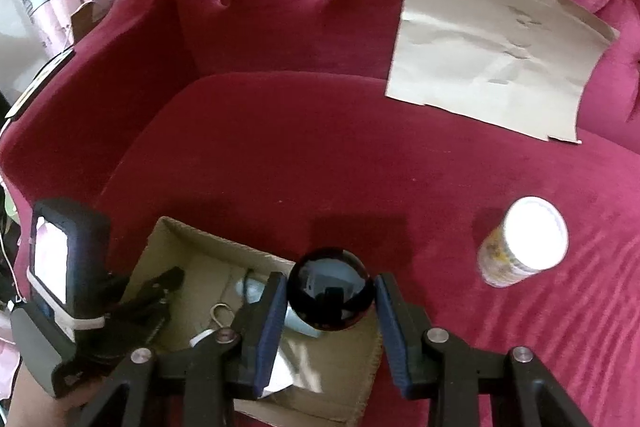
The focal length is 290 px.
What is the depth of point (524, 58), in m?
0.30
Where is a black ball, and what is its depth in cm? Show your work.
Pixel: (330, 287)
Opposite edges: (300, 259), (359, 319)
Size in the image = sqrt((359 - 300)**2 + (319 - 259)**2) = 84 px
Physical size ~ 3.5 cm
Distance from the camera = focal length * physical size / size in the image = 290 * 3.5 / 84 = 12.1 cm
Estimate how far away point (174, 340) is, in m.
0.23
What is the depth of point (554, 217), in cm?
18.7
